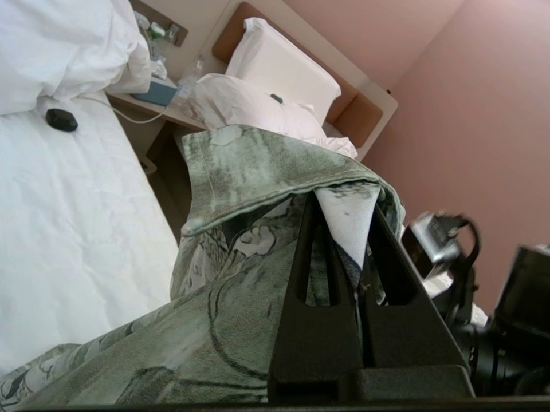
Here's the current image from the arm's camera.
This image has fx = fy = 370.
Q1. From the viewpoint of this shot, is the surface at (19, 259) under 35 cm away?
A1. no

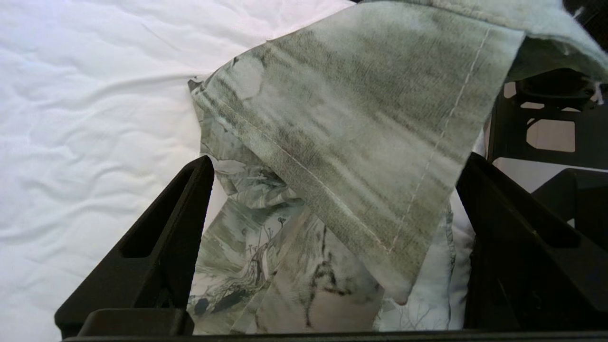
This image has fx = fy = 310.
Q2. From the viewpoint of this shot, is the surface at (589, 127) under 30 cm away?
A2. no

